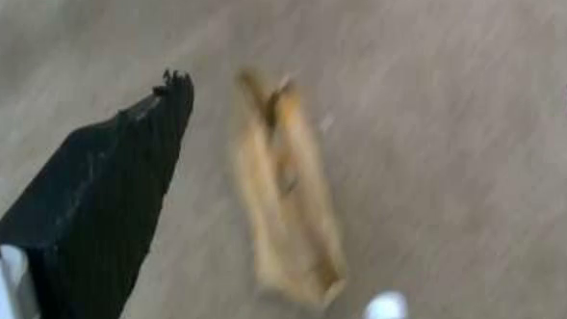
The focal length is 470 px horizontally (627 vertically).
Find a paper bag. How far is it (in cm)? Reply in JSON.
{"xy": [287, 198], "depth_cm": 43.1}
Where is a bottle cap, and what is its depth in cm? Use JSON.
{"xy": [387, 314], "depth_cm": 41.9}
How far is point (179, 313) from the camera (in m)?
0.408
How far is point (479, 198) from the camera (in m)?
0.489
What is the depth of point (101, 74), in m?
0.524
